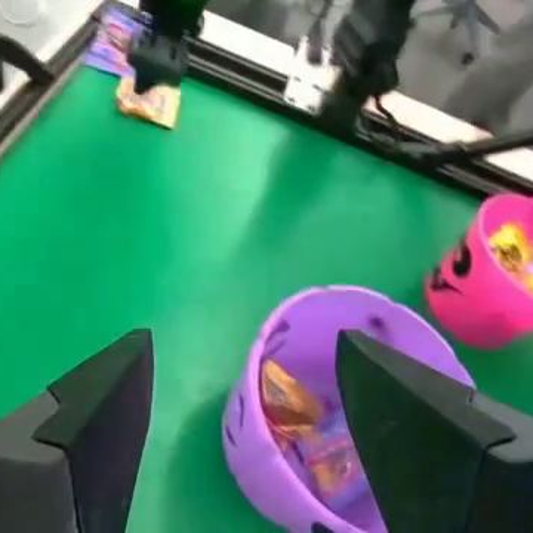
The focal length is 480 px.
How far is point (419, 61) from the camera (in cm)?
273.2
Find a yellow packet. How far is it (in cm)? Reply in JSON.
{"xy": [153, 105], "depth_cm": 62.0}
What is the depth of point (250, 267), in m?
0.532
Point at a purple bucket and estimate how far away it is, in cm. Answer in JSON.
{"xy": [330, 310], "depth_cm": 38.4}
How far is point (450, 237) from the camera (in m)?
0.637
